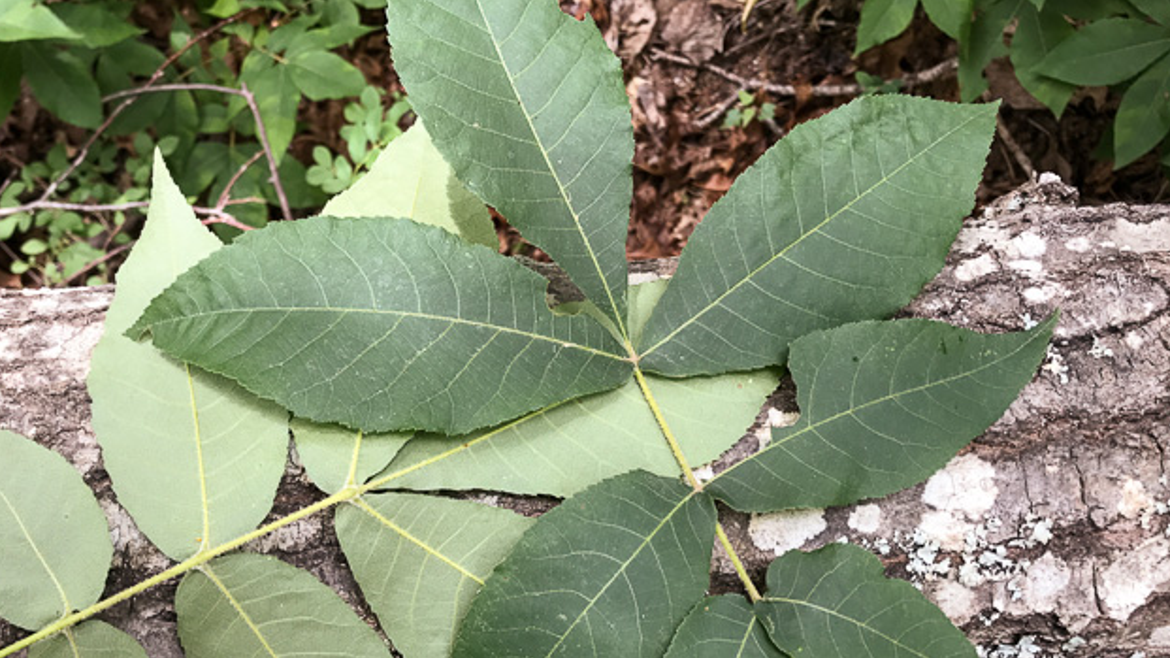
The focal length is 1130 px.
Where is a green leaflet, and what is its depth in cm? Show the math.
Position in the image: (379, 327)
Opposite edges: (157, 300), (628, 364)
Apparent size = √((628 - 157)² + (364 - 300)²) = 475 px
Physical size ≈ 12.7 cm
Distance = focal length · physical size / apparent size = 1130 · 12.7 / 475 = 30.2 cm
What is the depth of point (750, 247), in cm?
31.4
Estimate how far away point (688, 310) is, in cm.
31.8
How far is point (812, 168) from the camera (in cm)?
31.2
